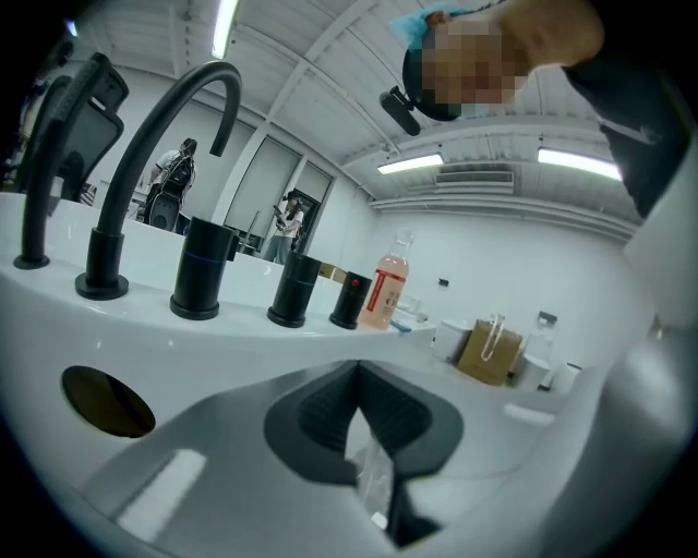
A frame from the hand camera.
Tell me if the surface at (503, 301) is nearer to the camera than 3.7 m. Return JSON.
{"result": true}
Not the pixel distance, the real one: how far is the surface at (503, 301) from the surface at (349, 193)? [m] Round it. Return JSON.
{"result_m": 3.6}
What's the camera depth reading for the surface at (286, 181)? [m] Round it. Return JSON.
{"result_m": 2.7}
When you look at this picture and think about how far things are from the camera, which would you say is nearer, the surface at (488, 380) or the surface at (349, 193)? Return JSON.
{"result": "surface at (488, 380)"}
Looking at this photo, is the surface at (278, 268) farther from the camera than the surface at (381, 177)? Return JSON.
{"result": false}
